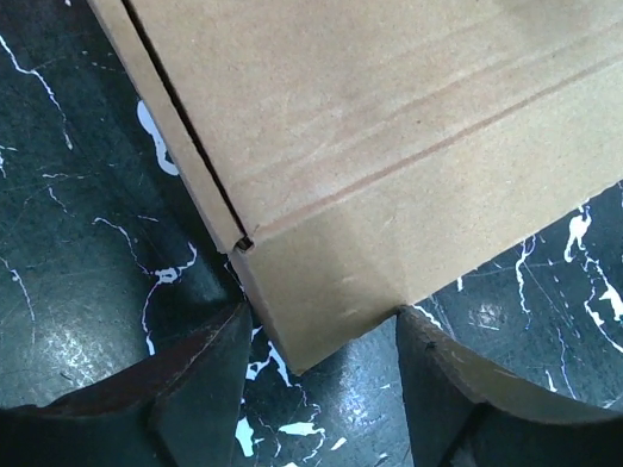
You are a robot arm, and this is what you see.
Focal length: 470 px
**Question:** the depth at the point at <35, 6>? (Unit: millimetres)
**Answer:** approximately 146 millimetres

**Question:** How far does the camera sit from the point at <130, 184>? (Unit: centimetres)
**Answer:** approximately 15.1 centimetres

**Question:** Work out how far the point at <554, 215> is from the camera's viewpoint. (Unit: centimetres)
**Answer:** approximately 15.7 centimetres

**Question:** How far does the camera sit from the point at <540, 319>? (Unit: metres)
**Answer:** approximately 0.191 metres

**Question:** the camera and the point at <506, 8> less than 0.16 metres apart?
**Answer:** yes

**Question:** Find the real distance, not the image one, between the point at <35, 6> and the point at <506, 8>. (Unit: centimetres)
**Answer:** approximately 13.8 centimetres

